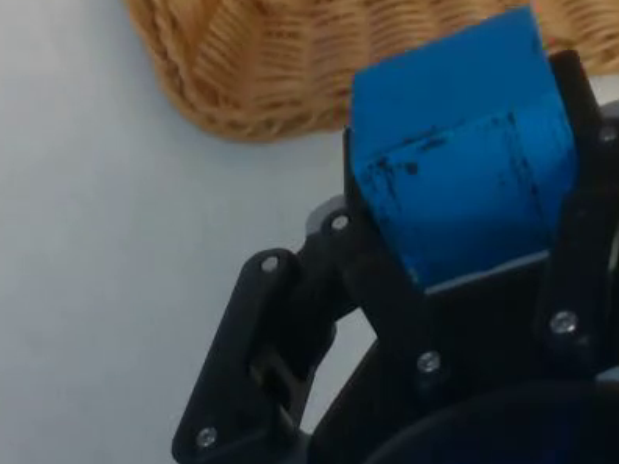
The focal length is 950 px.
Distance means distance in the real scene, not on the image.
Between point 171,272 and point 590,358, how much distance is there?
358 millimetres

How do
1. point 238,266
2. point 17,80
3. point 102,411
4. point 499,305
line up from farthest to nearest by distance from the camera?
point 102,411, point 238,266, point 17,80, point 499,305

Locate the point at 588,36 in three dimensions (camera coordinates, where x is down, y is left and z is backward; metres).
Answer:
(-0.075, -0.108, -0.366)

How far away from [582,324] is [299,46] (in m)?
0.283

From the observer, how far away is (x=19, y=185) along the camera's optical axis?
45.5 cm

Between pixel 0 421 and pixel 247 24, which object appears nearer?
pixel 247 24

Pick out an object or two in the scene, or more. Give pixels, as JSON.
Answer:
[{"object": "blue cube", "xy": [466, 166]}]

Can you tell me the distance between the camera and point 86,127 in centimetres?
44.1

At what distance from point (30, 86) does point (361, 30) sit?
0.152 meters

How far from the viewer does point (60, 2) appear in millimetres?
418

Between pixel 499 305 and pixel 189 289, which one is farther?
pixel 189 289

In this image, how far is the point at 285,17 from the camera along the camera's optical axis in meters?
0.405

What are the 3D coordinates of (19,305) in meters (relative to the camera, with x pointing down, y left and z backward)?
(0.037, 0.144, -0.483)

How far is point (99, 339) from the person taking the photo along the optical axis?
0.491m

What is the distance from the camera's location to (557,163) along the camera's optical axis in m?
0.178

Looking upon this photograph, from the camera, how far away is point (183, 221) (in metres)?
0.460

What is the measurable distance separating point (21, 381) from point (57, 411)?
0.025 m

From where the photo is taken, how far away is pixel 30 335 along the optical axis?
1.610 feet
